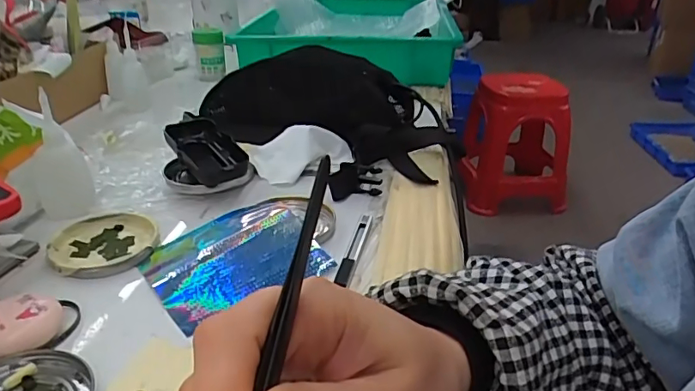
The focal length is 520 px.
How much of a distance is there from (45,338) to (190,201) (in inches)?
7.51

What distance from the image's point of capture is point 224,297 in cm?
37.2

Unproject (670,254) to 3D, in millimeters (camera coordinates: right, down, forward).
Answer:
(178, 32, 289)

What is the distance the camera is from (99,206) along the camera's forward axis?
18.86 inches

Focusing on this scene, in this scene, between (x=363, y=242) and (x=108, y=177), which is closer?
(x=363, y=242)

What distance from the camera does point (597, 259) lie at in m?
0.347

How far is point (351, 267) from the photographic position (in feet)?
1.311

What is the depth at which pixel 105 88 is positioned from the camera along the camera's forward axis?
0.766 meters

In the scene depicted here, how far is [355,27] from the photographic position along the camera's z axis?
1292 mm

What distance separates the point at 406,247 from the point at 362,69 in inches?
11.79

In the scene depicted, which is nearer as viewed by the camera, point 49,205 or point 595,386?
point 595,386

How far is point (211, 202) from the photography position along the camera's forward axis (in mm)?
494

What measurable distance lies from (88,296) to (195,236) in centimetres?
9.3

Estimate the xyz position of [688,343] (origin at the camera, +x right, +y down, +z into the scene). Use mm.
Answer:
(173, 75, 266)

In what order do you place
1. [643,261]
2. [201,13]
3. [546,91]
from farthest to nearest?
[546,91]
[201,13]
[643,261]

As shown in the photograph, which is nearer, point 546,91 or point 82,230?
point 82,230

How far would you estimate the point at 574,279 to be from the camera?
1.137 ft

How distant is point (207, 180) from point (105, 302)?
0.497 feet

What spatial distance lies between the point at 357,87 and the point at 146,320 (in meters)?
0.358

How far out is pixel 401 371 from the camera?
175 mm

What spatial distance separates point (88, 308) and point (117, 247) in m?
0.076

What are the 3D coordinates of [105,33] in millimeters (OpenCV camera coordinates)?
(-347, -234, 753)

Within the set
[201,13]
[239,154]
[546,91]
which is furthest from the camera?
[546,91]
